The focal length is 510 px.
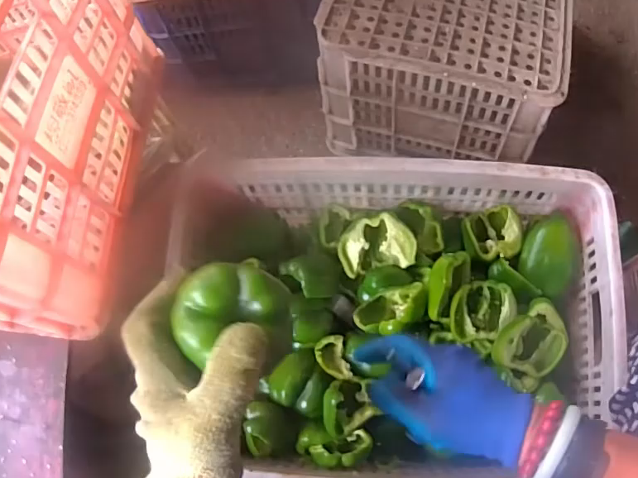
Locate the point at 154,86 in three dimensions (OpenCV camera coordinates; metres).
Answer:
(-0.186, -0.174, 0.537)

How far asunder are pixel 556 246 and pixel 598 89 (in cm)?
54.1

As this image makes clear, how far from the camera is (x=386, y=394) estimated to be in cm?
36.8

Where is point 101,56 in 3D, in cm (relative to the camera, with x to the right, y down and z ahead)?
(-20.7, -17.4, 42.9)

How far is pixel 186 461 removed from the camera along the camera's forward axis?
10.35 inches

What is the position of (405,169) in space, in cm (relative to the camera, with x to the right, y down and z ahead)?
(9.8, -7.9, 57.0)

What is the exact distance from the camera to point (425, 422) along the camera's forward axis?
345 mm

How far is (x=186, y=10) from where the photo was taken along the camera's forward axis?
75.1cm

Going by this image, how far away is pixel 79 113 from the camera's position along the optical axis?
1.338 feet

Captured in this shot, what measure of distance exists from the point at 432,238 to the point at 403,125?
0.690 feet

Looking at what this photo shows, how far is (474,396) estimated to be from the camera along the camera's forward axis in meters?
0.34

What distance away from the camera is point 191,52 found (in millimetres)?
846

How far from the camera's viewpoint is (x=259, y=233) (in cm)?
64.0

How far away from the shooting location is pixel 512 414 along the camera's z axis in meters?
0.34
